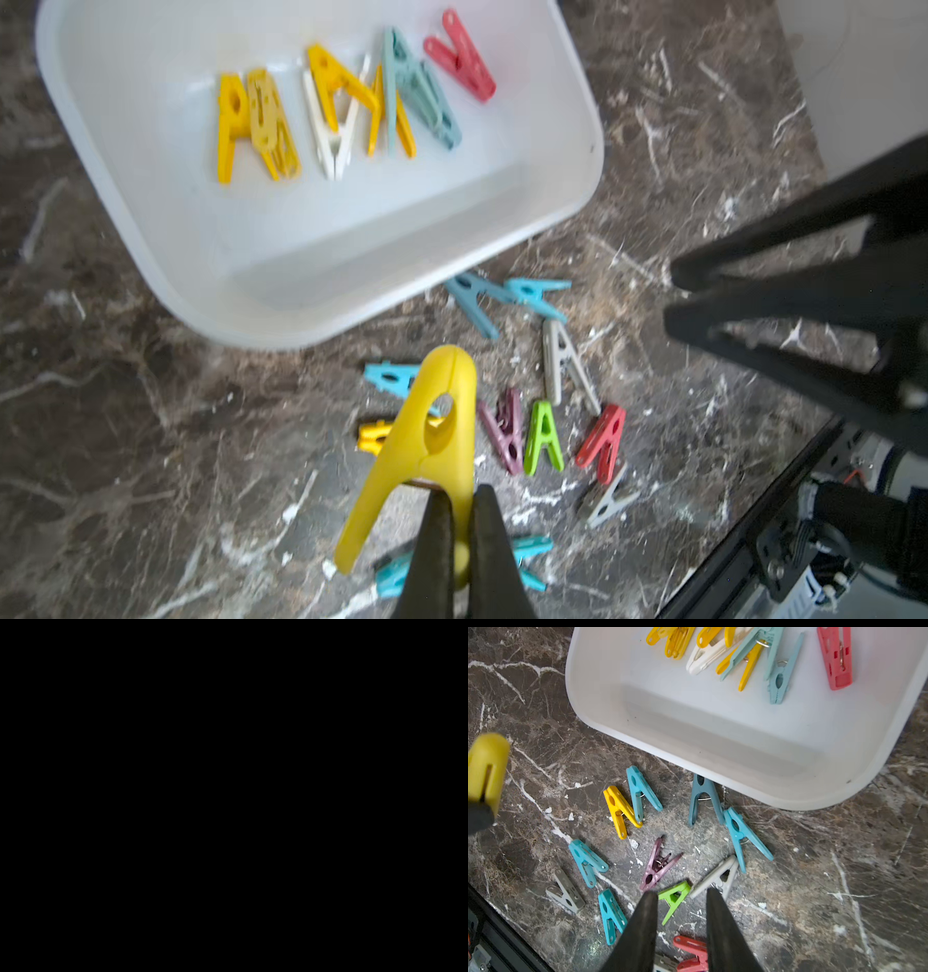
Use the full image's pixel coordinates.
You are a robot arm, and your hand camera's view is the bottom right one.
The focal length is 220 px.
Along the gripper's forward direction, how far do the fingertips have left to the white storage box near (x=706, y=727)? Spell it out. fifteen centimetres
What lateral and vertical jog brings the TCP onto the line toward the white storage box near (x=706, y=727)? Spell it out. right: two centimetres, then up: three centimetres
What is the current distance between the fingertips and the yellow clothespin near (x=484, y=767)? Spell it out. eleven centimetres
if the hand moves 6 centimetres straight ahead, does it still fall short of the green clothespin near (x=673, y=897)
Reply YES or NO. YES
